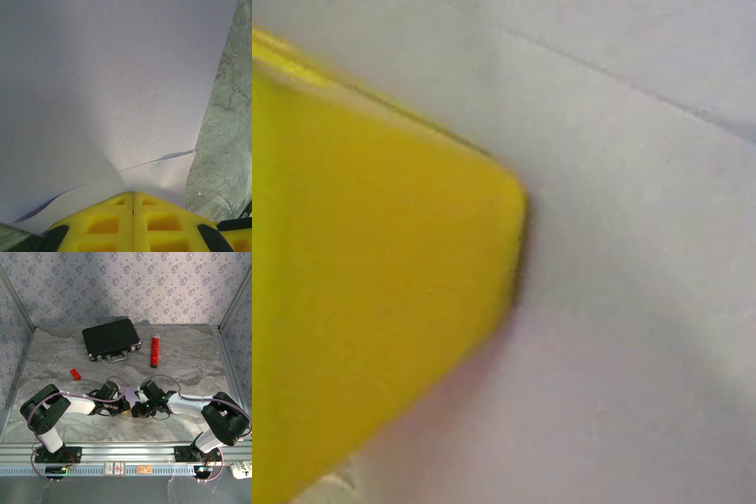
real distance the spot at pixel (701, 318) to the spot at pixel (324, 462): 3.5 centimeters
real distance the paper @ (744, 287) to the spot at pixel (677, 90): 1.7 centimeters
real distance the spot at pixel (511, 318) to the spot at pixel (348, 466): 2.8 centimeters
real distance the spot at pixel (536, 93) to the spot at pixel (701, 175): 1.7 centimeters
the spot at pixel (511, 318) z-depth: 9.8 centimeters
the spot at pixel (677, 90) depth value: 8.7 centimeters
